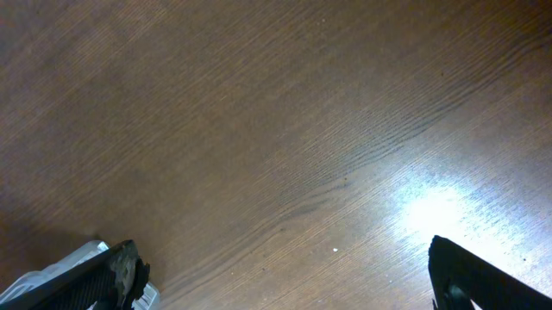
[INFO] lens-to-pixel x=490, y=116 distance: 32.7 centimetres.
[INFO] Distance (pixel x=366, y=33, pixel x=451, y=175): 19.8 centimetres.
[INFO] pixel x=171, y=142 depth estimate: 32.2 centimetres.
[INFO] pixel x=400, y=148 depth from viewpoint: 33.0 centimetres.
[INFO] estimated depth of pixel x=434, y=32: 31.1 centimetres.
